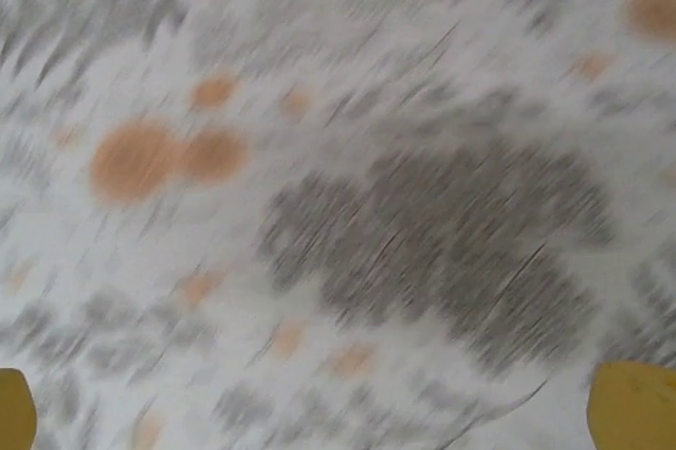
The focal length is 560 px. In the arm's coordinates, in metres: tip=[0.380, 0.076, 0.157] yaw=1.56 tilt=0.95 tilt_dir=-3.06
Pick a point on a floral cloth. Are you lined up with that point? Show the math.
Floral cloth: pixel (315, 143)
Going straight down, the gripper lands at: (359, 444)
Error right in the picture ≈ -0.012 m
Error up in the picture ≈ 0.135 m
Picture right, in the arm's axes = (cos(yaw), sin(yaw)) = (cos(1.56), sin(1.56)) = (0.011, 1.000)
Picture up, in the arm's axes = (-sin(yaw), cos(yaw)) = (-1.000, 0.011)
Move = error right * picture right + error up * picture up = -0.012 * (0.011, 1.000) + 0.135 * (-1.000, 0.011) = (-0.135, -0.011) m
Target = tip + move = (0.380, 0.076) + (-0.135, -0.011) = (0.245, 0.065) m
Length of the move = sqrt((-0.135)^2 + (-0.011)^2) = 0.135 m
Lined up (within 0.02 m)? 0.135 >= 0.02, so no
